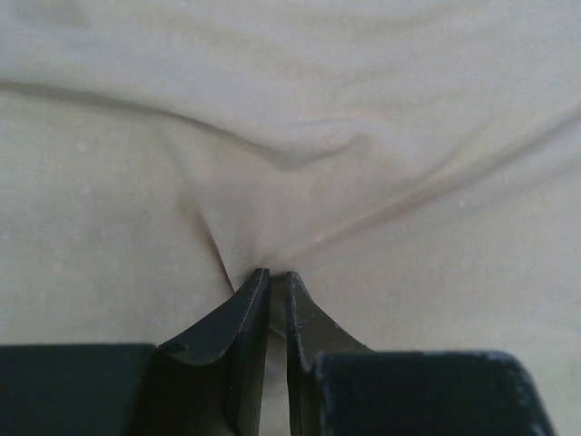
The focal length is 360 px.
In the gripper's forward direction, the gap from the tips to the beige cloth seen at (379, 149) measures 46 millimeters.
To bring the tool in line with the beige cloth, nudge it right.
